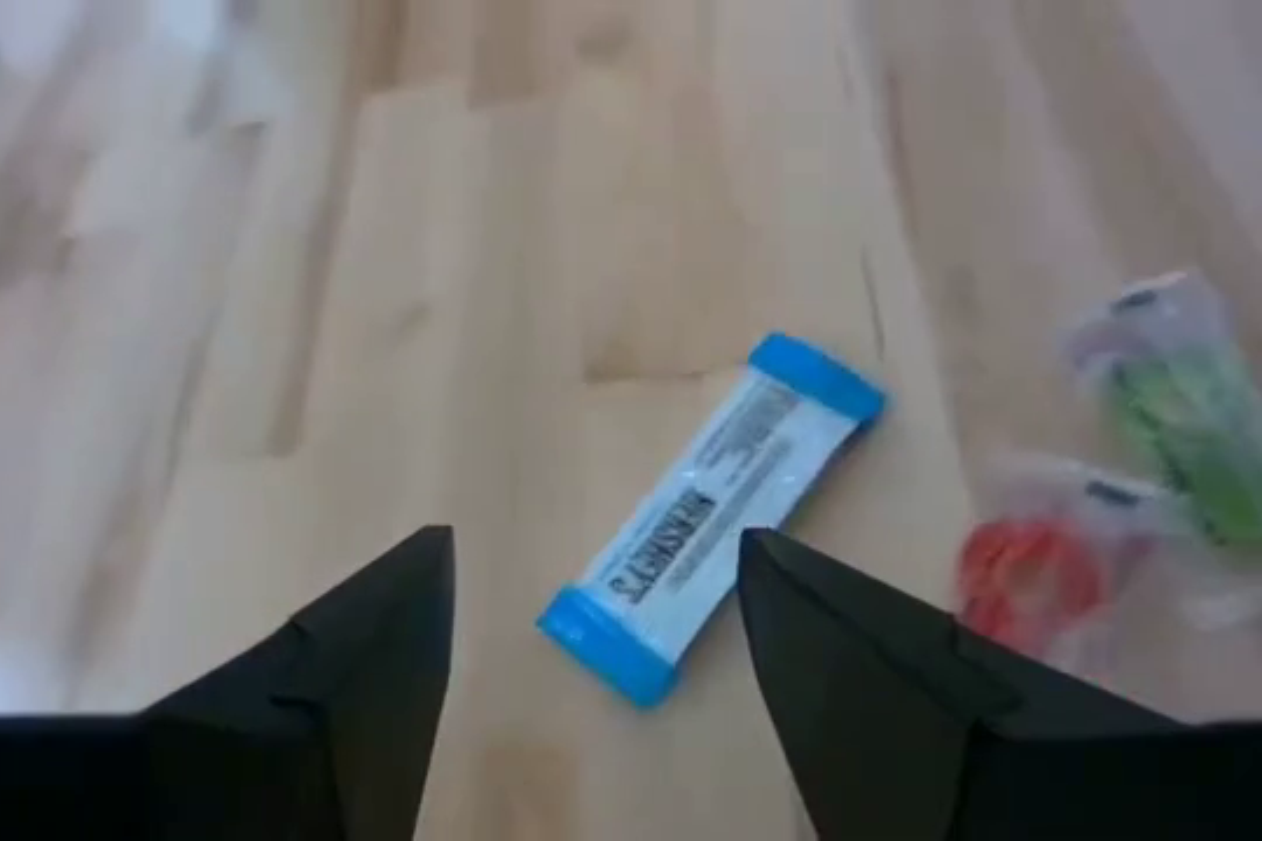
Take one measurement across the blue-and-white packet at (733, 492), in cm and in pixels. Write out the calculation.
Actual size ≈ 9.3 cm
Endpoints: (592, 669), (837, 363)
Size in the image = √((837 - 592)² + (669 - 363)²) = 392 px
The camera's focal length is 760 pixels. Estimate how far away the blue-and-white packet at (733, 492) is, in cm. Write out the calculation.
Depth = focal length · actual size / size in the image = 760 · 9.3 / 392 = 18.0 cm
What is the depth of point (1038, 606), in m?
0.15
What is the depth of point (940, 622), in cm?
7.5
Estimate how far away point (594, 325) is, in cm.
21.7
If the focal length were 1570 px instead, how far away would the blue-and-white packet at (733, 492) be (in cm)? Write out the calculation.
Depth = focal length · actual size / size in the image = 1570 · 9.3 / 392 = 37.2 cm
